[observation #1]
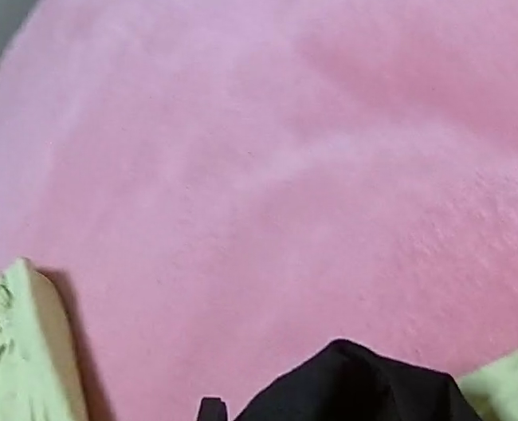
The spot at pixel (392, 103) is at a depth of 19.2 cm.
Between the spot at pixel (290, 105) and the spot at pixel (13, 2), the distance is 172.1 cm.
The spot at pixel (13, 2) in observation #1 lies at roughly 151.1 cm from the camera.
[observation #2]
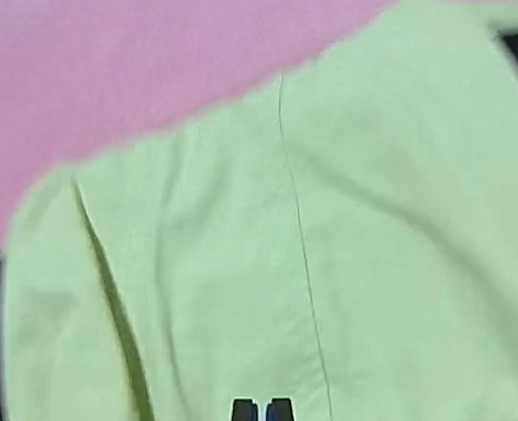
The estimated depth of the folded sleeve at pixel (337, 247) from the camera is 16.8 cm.
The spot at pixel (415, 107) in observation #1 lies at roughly 18.3 cm from the camera.
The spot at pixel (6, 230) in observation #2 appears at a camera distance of 30.4 cm.
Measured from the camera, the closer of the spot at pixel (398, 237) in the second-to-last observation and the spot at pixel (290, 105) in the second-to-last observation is the spot at pixel (398, 237) in the second-to-last observation.
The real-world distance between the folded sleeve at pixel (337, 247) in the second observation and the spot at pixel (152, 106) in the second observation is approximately 15.5 cm.
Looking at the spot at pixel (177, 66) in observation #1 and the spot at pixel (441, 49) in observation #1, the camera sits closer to the spot at pixel (441, 49) in observation #1.
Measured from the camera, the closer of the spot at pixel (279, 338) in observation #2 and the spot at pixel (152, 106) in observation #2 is the spot at pixel (279, 338) in observation #2.
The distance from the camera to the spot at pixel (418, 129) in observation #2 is 17.1 cm.
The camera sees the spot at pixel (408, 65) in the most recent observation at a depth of 18.0 cm.
